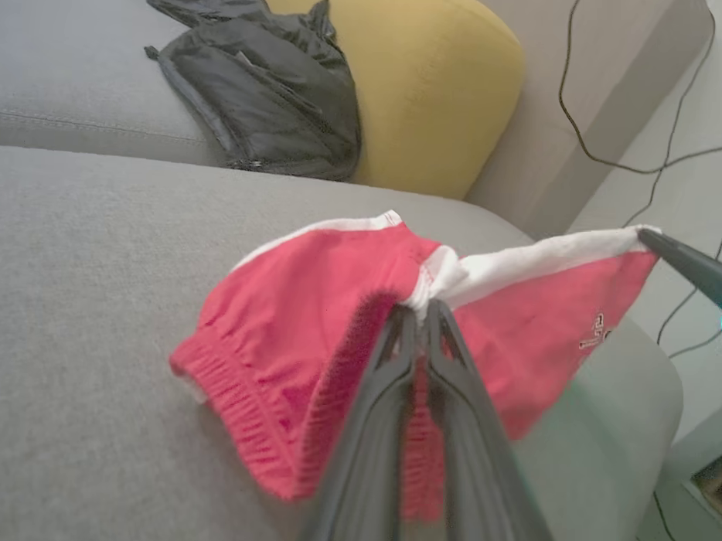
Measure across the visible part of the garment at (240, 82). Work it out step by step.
Real size ≈ 28.8 cm
Edge pixels: (168, 82), (353, 82)
Size in pixels = 353 - 168 = 185 px
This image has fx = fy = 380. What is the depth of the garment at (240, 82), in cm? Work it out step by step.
Distance from the camera = focal length · real size / size in pixels = 380 · 28.8 / 185 = 59.2 cm
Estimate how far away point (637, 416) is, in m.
0.377
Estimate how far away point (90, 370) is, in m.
0.166
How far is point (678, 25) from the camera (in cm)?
68.2
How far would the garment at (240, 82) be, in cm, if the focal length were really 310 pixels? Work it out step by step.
Distance from the camera = focal length · real size / size in pixels = 310 · 28.8 / 185 = 48.3 cm
